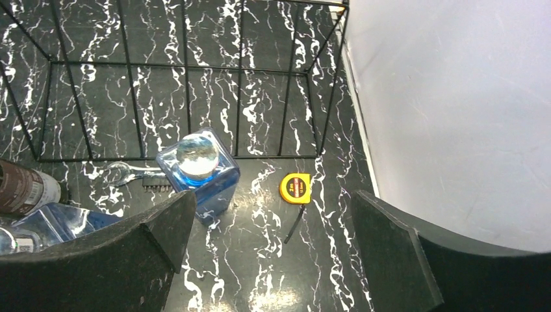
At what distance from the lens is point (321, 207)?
0.56m

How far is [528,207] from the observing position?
32.8 cm

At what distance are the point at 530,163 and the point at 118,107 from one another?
634 mm

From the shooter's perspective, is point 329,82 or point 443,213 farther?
point 329,82

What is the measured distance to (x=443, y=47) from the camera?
41.9cm

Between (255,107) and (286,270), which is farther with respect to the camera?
(255,107)

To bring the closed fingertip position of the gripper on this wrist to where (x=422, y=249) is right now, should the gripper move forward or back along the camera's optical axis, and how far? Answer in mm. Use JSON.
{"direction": "back", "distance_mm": 72}

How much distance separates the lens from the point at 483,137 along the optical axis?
0.37 metres

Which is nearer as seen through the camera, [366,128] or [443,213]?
[443,213]

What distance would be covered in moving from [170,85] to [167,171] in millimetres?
377

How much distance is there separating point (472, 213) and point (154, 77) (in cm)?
59.5

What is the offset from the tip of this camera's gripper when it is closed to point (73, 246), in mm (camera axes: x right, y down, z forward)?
(-53, 4, -75)

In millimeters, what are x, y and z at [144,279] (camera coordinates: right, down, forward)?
(-43, 40, 92)

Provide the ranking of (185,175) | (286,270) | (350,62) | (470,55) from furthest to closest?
(350,62)
(286,270)
(470,55)
(185,175)

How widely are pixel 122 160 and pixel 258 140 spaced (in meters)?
0.25

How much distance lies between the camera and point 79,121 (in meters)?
0.51

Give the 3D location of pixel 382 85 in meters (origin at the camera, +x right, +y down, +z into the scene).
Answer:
(0.220, -0.152, 0.581)

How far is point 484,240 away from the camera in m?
0.38

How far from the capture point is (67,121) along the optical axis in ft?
1.65

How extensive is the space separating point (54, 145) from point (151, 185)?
17.9 centimetres

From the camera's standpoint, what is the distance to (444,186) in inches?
17.38

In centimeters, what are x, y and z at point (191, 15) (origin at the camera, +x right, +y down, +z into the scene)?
(-18.6, -31.5, 61.3)

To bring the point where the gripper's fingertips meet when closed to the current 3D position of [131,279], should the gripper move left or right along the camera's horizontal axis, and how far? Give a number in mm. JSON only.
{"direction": "left", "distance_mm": 42}

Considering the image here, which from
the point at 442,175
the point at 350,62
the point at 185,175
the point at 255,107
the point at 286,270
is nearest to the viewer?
the point at 185,175

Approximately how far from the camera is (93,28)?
1.832ft

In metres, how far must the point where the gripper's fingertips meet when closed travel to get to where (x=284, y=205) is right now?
0.40

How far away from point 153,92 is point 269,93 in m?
0.23
